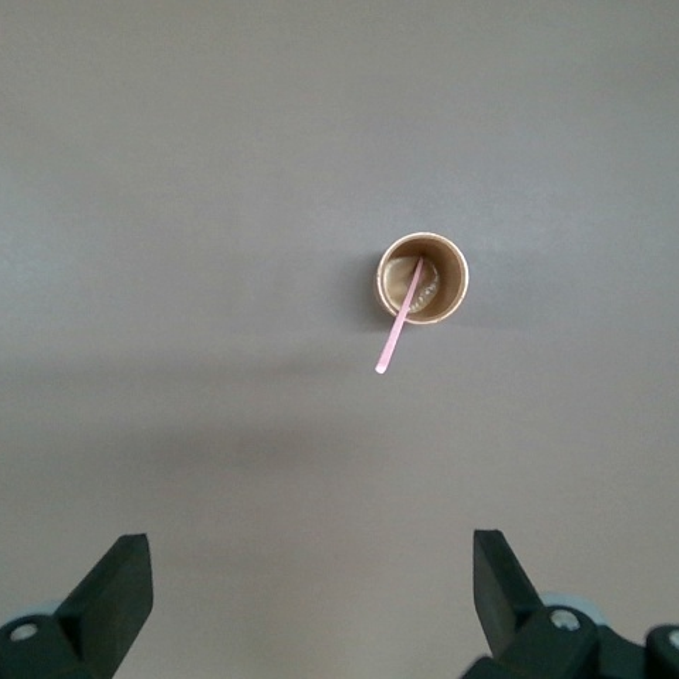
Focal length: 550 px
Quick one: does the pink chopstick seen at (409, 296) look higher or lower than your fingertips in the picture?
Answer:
higher
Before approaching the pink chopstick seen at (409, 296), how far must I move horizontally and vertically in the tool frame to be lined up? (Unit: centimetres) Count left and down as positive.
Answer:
(-7.3, -6.1)
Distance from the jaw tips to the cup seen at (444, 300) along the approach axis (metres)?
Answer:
0.376
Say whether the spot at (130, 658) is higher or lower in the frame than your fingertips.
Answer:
lower
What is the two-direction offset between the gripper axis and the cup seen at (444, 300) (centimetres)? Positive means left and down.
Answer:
(-10.8, -5.6)
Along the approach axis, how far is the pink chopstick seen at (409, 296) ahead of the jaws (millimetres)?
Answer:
373
